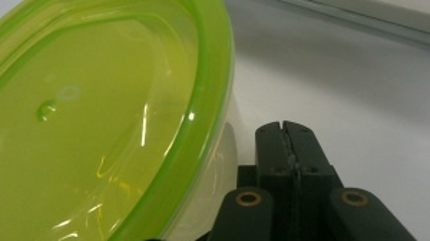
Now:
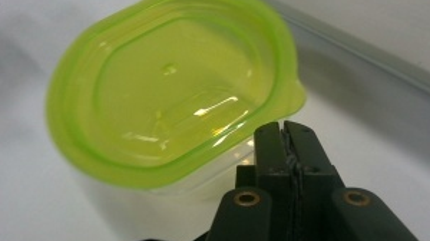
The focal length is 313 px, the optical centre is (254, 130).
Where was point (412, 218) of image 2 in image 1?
[233, 113]
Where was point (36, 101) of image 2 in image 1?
out of view
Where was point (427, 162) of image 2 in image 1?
[251, 58]
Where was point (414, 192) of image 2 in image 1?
[237, 89]
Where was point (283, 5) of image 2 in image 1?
out of view
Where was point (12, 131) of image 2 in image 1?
out of view
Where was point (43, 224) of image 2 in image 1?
out of view
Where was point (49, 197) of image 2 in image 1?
out of view
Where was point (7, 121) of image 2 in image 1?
out of view
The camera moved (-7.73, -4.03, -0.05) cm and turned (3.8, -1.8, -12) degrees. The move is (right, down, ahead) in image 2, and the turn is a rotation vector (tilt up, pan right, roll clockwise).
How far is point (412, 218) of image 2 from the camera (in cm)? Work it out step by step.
In image 1: (233, 113)
Lens distortion: small
Corrected for the turn = (233, 113) rotated by (-3.8, 1.8, 12) degrees = (245, 131)
Parallax in x = 245 - 412 = -167 px
Pixels from centre = 245 - 254 = -9 px
Depth = (focal length * move right - pixels from centre * move ahead) / parallax = (313 * (-7.73) - (-9) * (-0.05)) / (-167) = (-2419.49 - 0.45) / (-167) = -2419.94 / (-167) = 14.5 cm
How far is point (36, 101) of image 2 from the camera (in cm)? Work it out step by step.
In image 1: out of view, so can't triangulate
Depth by eye ~ 22.0 cm
